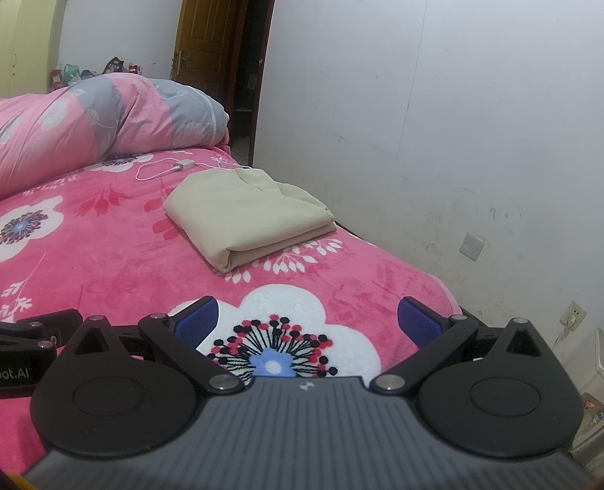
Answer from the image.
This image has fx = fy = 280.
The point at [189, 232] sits 40.6 cm from the camera.
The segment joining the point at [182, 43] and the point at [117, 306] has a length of 226.8 cm.
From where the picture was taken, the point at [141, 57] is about 185.6 cm away.
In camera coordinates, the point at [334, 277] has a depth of 40.1 cm.
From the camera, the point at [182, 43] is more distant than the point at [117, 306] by 142.2 cm.
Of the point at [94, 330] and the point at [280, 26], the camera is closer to the point at [94, 330].
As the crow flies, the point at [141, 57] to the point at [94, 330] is 280.4 cm.
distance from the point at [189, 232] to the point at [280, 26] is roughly 190.1 cm
